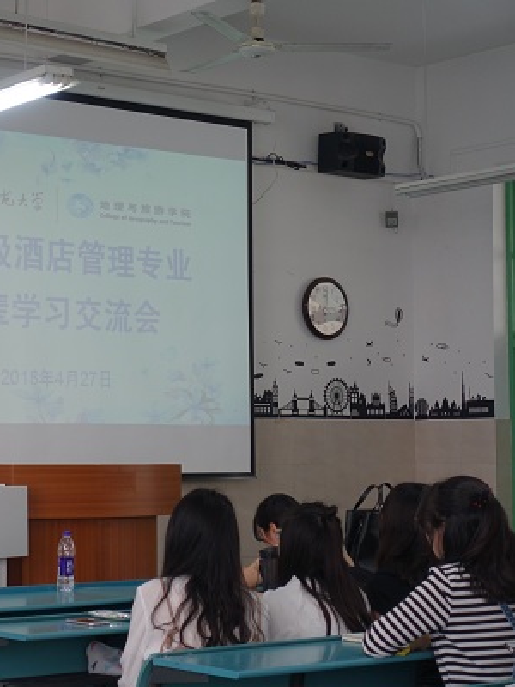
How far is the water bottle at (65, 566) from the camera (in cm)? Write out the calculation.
Endpoints: (67, 530), (65, 594)
Actual size ≈ 24.1 cm
Size in pixels = √((67 − 65)² + (594 − 530)²) = 64 px
Focal length ≈ 1600 px
Depth = focal length × actual size / size in pixels = 1600 × 24.1 / 64 = 602.5 cm
